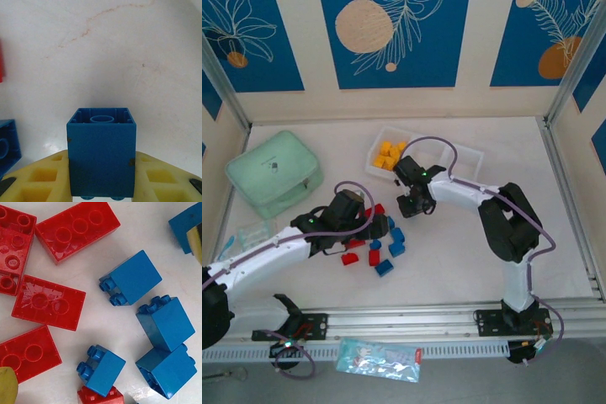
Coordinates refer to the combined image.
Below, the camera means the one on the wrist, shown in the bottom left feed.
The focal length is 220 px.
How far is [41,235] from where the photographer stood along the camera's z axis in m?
0.165

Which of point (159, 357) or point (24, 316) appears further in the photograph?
point (159, 357)

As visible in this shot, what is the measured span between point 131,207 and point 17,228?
4.35 inches

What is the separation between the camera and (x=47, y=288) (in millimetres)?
166

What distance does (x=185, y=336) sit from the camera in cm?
18.9

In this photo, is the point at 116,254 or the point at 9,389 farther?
the point at 116,254

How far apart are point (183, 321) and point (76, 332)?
0.096 m

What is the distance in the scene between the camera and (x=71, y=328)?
0.169 metres

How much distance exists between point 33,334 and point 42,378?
4.5 cm

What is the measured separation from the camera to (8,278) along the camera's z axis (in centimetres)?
15.9

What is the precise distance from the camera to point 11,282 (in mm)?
163

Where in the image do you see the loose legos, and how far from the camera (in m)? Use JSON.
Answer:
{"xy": [159, 323], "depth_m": 0.182}

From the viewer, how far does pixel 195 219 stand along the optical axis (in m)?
0.192

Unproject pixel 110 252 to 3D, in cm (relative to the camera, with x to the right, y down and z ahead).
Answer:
(0.9, -4.8, 20.4)

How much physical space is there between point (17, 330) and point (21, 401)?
57 mm

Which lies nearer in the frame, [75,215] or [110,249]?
[75,215]

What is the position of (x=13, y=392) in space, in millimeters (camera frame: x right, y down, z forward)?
(-38, 39, 97)

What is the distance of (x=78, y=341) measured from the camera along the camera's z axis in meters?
0.194
